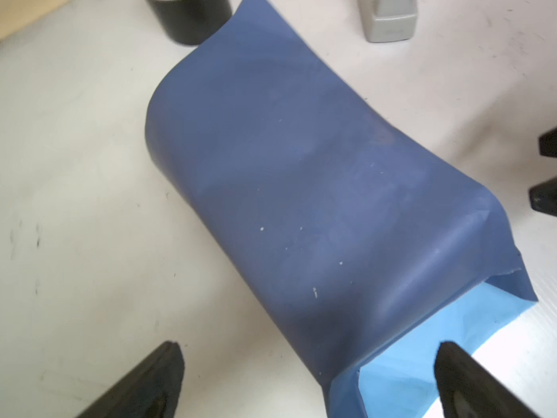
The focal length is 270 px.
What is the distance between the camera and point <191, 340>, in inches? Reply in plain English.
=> The range from the camera to point <191, 340> is 8.9 in.
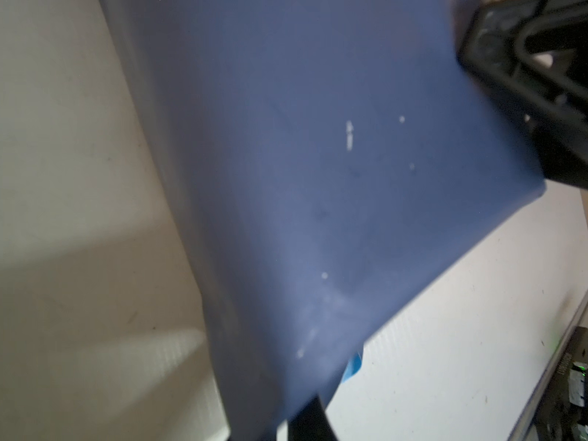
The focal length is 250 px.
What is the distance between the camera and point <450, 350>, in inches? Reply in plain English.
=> The range from the camera to point <450, 350> is 7.7 in.
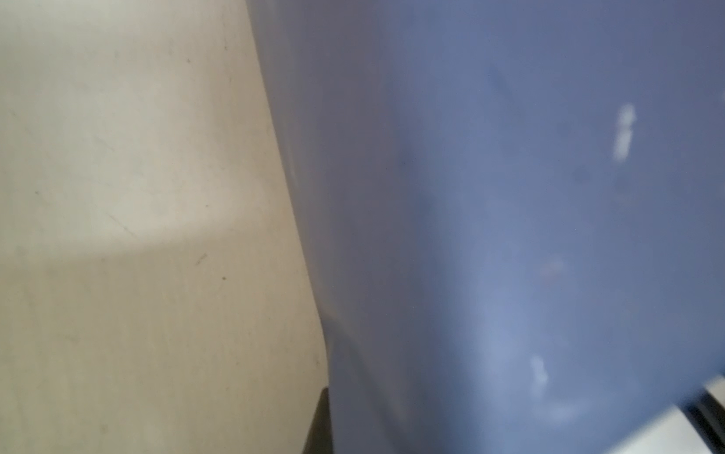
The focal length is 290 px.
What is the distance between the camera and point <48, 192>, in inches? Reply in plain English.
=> The range from the camera to point <48, 192> is 2.8 in.
